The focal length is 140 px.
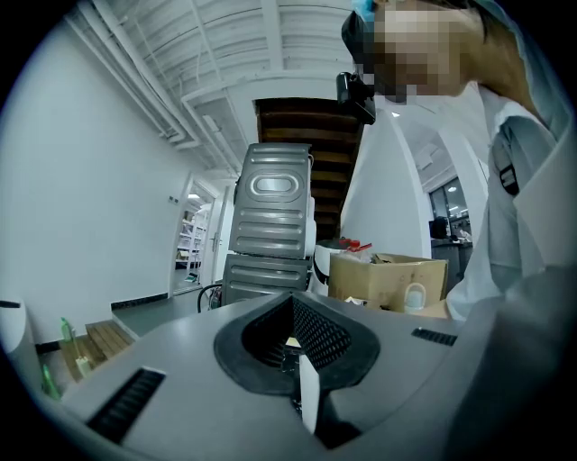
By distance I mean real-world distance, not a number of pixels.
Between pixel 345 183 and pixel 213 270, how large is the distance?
8.657 feet

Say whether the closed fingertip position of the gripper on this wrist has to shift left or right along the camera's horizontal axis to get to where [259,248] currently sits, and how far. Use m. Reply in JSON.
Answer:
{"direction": "left", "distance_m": 0.198}

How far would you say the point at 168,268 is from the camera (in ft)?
5.39

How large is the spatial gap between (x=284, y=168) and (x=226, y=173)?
219.7cm

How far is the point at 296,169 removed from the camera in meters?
0.91

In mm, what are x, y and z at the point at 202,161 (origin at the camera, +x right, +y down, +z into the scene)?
(-1750, -1270, 2266)

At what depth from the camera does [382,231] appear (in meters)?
1.24

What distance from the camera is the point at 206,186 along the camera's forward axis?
8.355 feet

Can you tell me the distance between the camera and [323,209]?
2.29 m

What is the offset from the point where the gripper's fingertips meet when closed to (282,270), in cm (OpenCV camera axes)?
(-5.5, 21.1, 65.6)

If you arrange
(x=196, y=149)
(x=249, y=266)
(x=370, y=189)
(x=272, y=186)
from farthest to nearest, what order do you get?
(x=196, y=149) > (x=370, y=189) > (x=272, y=186) > (x=249, y=266)

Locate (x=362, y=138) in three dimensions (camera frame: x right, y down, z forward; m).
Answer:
(1.063, -1.288, 1.654)

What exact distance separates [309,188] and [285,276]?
0.60 metres

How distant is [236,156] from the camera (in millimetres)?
2073

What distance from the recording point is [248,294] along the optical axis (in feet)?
2.43

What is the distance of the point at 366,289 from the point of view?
49.8cm

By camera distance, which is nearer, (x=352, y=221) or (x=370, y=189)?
(x=370, y=189)

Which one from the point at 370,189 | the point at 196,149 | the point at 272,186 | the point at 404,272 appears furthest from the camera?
the point at 196,149

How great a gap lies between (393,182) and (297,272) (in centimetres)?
119.1

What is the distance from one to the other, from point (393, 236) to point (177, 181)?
2966 mm

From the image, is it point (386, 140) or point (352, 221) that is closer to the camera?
point (386, 140)

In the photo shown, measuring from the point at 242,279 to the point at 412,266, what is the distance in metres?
0.91

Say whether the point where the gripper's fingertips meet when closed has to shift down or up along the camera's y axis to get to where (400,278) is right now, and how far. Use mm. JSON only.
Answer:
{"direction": "down", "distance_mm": 183}

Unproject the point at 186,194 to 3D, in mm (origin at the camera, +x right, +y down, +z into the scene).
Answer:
(-1828, -551, 1999)

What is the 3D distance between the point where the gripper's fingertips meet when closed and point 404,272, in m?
0.64

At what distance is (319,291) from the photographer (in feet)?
4.45

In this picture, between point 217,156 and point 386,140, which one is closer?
point 386,140
